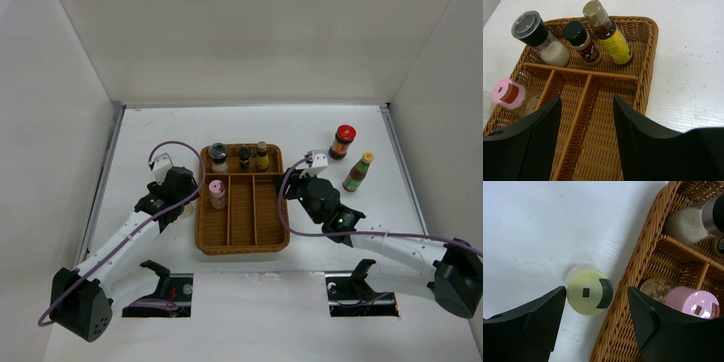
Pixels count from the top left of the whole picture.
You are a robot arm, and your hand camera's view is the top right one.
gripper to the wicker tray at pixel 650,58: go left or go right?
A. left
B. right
B
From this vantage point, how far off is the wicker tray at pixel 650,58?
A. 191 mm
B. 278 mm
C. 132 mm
B
